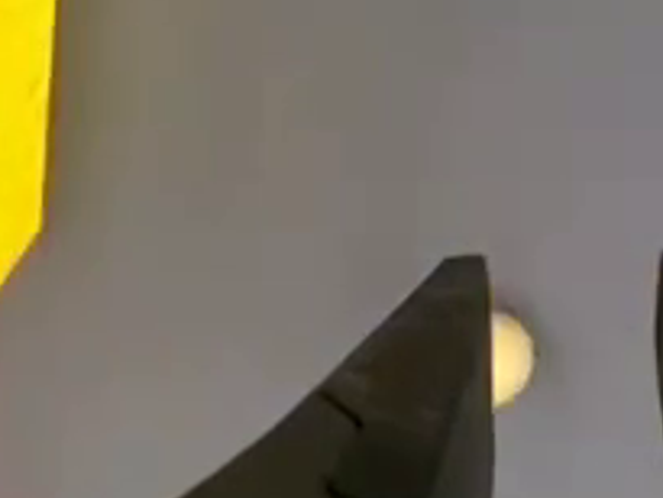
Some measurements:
The spot at (95, 357) closer than 37 centimetres to the lens?
(a) No
(b) Yes
(b)

Estimate the distance from the camera to the spot at (176, 111).
(a) 41.5 centimetres
(b) 175.9 centimetres
(c) 20.2 centimetres
(d) 85.4 centimetres
(c)

Which is nearer to us in this shot, the spot at (176, 373) or the spot at (392, 160)?
(a) the spot at (392, 160)
(b) the spot at (176, 373)
(a)

I need to know which of the spot at (337, 392) and the spot at (179, 147) is farther from the camera.
(a) the spot at (179, 147)
(b) the spot at (337, 392)
(a)

What's the camera depth reading for the spot at (92, 72)?
(a) 6.2 centimetres
(b) 11.3 centimetres
(c) 20.4 centimetres
(c)

Estimate the true distance between the spot at (179, 147) and the spot at (176, 111).
0.7 centimetres.

How far would I have to move to get from the spot at (176, 373) to the spot at (392, 160) in a straight line?
(a) 6.8 centimetres
(b) 4.3 centimetres
(a)

